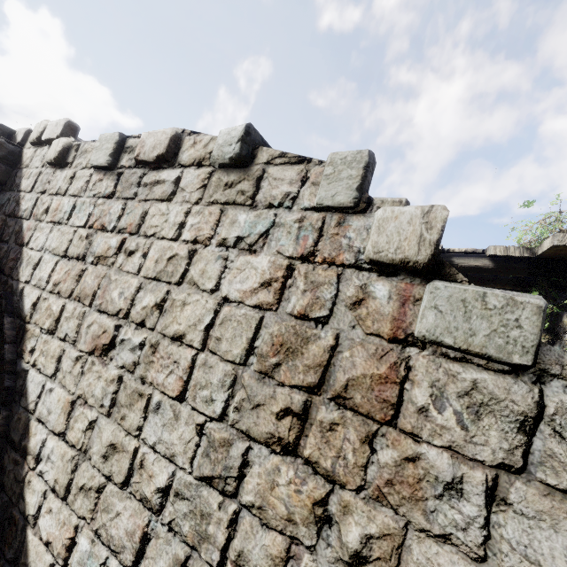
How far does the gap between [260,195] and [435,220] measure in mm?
1390

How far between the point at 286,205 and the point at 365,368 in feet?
4.53

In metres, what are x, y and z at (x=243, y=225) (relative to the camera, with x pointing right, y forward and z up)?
(-0.35, 2.43, 0.50)

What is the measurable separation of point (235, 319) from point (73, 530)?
7.67 feet

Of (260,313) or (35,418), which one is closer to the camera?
(260,313)

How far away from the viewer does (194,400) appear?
2.17m

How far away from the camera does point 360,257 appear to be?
1926 millimetres

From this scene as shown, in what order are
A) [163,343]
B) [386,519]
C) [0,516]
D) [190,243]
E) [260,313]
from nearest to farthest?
[386,519] < [260,313] < [163,343] < [190,243] < [0,516]

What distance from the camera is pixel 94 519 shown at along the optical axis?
2355mm

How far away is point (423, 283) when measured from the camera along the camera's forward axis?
1715 millimetres

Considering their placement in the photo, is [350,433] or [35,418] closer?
[350,433]

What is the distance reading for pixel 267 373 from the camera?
195 cm

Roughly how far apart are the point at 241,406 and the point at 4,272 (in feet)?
13.8

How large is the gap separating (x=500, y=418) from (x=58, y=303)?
407cm

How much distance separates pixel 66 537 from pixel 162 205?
311 cm

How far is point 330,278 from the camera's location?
197 cm

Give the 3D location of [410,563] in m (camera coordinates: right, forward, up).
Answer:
(0.63, 1.41, -1.40)

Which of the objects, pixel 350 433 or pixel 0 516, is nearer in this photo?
pixel 350 433

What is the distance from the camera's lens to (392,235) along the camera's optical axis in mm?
1784

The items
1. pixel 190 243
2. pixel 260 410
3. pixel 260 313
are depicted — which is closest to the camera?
pixel 260 410

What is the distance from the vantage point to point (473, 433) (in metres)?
1.41

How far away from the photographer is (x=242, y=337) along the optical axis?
2.10 metres

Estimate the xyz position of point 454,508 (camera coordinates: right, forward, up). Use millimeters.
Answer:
(834, 1387, -1103)
